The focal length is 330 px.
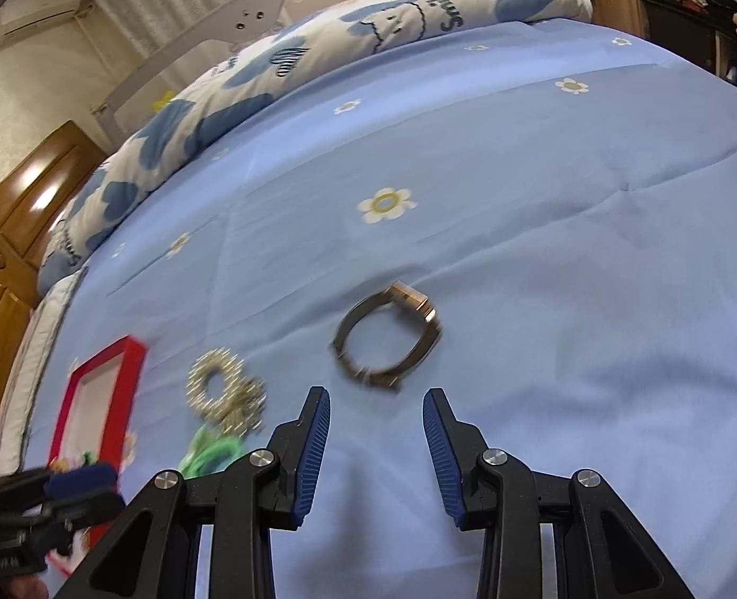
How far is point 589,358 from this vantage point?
132 millimetres

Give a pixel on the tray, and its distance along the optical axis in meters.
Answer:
(100, 410), 0.282 meters

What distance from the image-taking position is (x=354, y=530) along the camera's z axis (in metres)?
0.13

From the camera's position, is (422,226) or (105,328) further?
(105,328)

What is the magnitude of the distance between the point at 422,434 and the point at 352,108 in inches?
19.03

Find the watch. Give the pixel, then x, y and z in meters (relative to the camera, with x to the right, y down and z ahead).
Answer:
(389, 338), at (0.012, 0.023, 0.192)

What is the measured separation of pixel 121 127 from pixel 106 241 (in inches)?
40.49

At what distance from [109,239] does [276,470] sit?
0.98 metres

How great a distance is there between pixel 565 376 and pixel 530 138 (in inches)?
9.18

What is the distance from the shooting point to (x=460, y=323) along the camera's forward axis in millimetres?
177

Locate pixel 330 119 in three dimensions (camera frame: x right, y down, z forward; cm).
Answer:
(-6.1, -28.8, 46.2)

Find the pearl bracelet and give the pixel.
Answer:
[224, 383]

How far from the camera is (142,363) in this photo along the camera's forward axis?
11.50 inches

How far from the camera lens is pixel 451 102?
353 millimetres

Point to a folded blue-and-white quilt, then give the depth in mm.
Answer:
(312, 54), 592 mm

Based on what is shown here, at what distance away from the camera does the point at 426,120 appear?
343mm

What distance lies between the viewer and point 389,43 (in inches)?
22.70

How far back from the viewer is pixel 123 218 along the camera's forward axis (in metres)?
0.73

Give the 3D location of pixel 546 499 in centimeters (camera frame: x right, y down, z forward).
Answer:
(4.5, 5.0, 6.1)

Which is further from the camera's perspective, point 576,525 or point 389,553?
point 389,553

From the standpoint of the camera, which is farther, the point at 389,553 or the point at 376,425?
the point at 376,425
